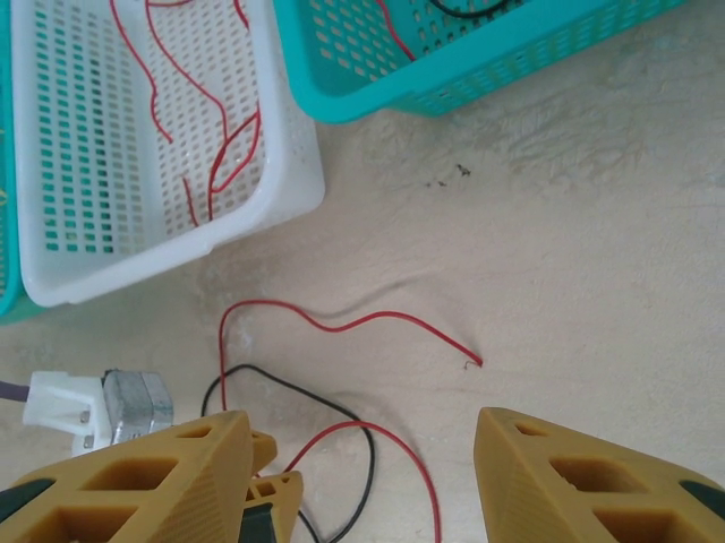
**tool tip to the black curve @ (x=297, y=388), distance please
(Unit: meters)**
0.252 metres

